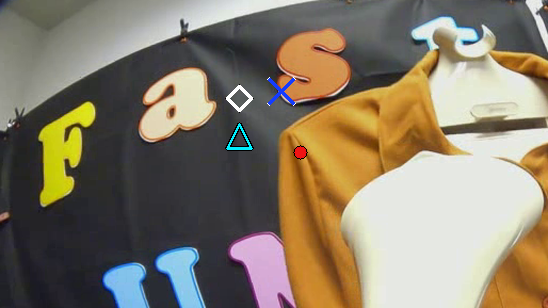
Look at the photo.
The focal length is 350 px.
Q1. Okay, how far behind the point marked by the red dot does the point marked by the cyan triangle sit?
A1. about 61.3 cm

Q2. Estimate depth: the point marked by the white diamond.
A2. about 98.2 cm

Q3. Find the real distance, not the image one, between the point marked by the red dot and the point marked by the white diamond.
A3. about 68.9 cm

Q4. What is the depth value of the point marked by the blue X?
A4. about 96.9 cm

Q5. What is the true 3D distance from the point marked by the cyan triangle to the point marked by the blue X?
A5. about 18.1 cm

